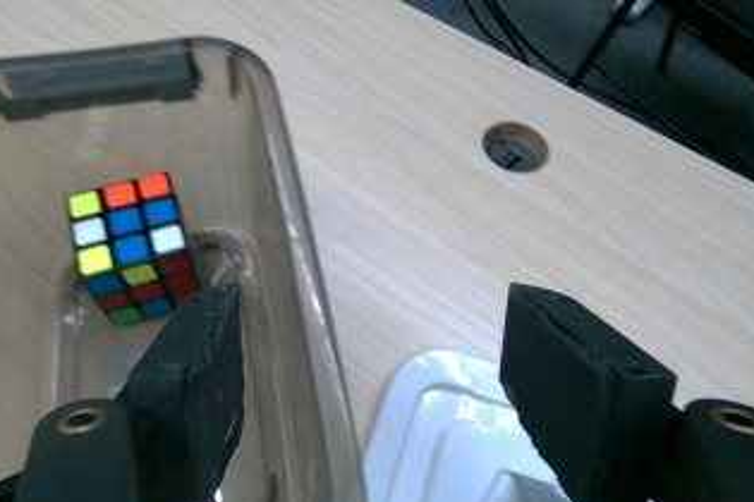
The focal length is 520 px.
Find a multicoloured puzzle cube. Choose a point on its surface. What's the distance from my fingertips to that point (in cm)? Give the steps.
Where the fingertips would meet: at (368, 316), depth ≈ 11.2 cm
Multicoloured puzzle cube: at (132, 249), depth ≈ 26.2 cm
Forward = object depth - fingertip depth = 26.2 - 11.2 = 15.0 cm
Right of the fingertips ≈ -10.7 cm
Down from the fingertips ≈ -2.5 cm
Straight-line distance = √(forward² + right² + down²) = √(15.0² + (-10.7)² + (-2.5)²) = 18.6 cm
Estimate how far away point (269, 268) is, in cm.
33.0
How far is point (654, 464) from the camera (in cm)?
7.0
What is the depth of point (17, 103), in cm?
24.1
